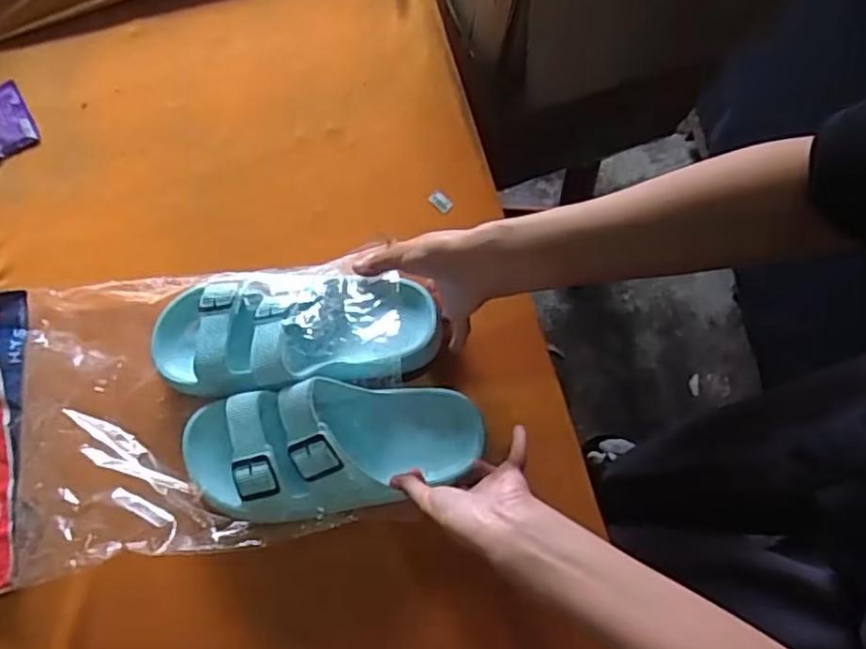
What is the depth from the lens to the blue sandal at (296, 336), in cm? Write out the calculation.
Opposite edges: (151, 342), (442, 321)
True size parallel to the image plane ≈ 24.4 cm
Apparent size = √((442 - 151)² + (342 - 321)²) = 292 px
Focal length ≈ 660 px
Distance from the camera = focal length × true size / apparent size = 660 × 24.4 / 292 = 55.2 cm
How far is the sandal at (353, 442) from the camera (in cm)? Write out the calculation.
Opposite edges: (187, 474), (481, 412)
True size parallel to the image plane ≈ 23.9 cm
Apparent size = √((481 - 187)² + (474 - 412)²) = 300 px
Distance from the camera = focal length × true size / apparent size = 660 × 23.9 / 300 = 52.6 cm
